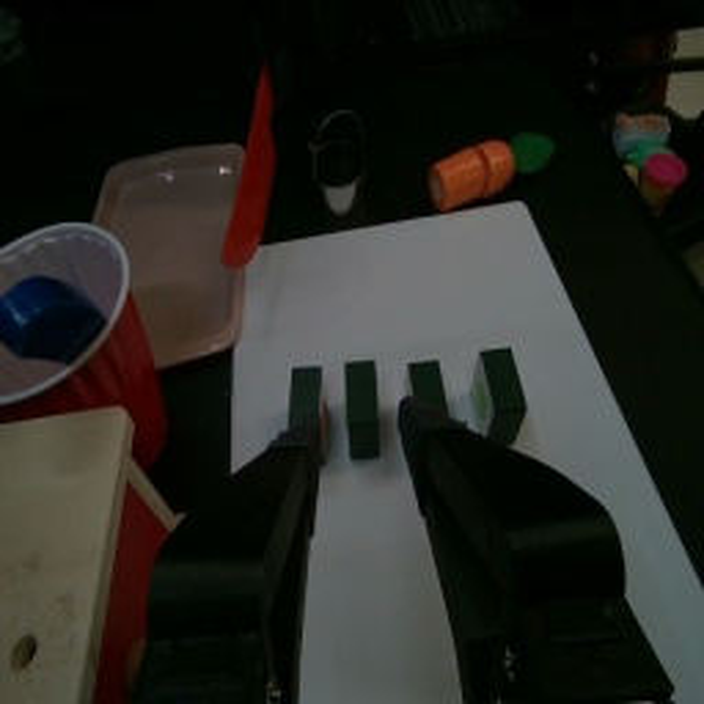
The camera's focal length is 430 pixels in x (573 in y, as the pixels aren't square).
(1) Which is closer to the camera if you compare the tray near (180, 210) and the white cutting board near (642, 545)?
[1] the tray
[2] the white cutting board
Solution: 2
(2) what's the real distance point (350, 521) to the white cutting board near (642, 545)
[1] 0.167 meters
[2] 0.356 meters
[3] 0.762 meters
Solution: 1
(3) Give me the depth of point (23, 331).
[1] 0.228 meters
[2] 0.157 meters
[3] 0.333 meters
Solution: 2
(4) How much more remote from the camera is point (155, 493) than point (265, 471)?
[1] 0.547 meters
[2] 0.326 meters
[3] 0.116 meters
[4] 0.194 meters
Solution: 3
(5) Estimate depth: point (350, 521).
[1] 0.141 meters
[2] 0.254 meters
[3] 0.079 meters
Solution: 2
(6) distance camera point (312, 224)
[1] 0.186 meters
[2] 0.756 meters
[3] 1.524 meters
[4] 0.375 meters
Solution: 4
